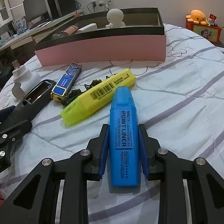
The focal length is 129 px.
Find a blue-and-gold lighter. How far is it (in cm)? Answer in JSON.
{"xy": [66, 80], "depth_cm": 18.4}
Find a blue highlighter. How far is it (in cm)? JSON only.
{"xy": [123, 111], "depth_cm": 11.8}
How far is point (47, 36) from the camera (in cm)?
26.9
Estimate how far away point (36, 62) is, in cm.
29.0
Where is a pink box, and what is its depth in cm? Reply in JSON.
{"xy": [104, 49], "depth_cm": 21.2}
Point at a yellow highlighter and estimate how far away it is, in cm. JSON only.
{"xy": [100, 97], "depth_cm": 14.7}
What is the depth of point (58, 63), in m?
0.254
